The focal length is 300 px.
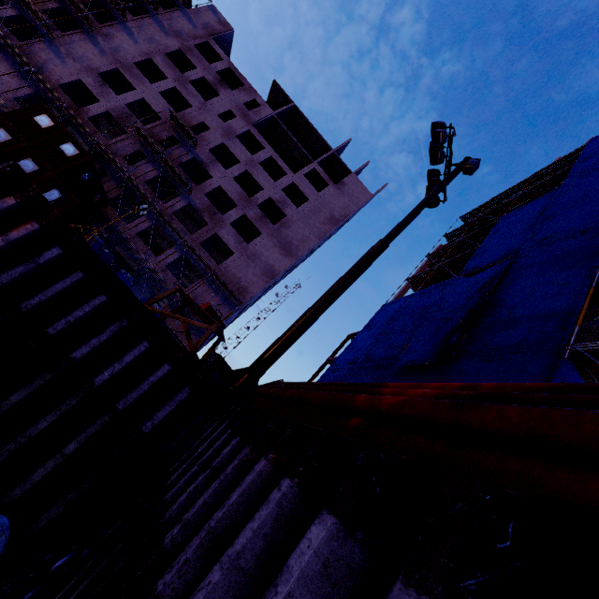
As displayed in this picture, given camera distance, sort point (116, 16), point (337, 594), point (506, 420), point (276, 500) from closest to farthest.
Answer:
point (337, 594), point (506, 420), point (276, 500), point (116, 16)

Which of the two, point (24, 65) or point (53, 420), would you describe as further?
point (24, 65)

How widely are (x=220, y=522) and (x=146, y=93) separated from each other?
4137 centimetres

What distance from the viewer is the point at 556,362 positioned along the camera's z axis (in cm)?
882

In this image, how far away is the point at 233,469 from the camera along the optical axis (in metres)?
2.44

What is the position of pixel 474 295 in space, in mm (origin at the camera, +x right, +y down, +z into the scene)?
(8958, -215, 15289)

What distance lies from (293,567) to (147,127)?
3875 cm

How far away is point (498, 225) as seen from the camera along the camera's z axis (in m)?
22.2

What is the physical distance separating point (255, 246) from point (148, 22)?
2894cm

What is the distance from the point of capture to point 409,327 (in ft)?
61.0

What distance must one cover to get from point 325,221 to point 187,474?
3542cm

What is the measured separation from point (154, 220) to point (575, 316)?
102 ft

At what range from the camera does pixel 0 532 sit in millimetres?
3350

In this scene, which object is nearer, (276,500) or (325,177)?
(276,500)

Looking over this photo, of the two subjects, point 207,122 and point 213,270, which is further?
point 207,122

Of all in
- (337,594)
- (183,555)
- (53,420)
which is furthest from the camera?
(53,420)

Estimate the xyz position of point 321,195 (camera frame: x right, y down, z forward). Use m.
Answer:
(2.74, -12.99, 37.28)

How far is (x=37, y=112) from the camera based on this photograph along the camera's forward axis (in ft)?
65.8

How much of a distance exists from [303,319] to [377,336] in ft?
51.3

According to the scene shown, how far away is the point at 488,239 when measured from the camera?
21328 mm

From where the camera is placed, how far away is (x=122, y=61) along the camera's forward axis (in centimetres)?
3191

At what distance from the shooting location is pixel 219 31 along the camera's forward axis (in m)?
37.8

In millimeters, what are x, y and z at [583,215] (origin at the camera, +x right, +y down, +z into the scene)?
(13767, -4060, 14516)
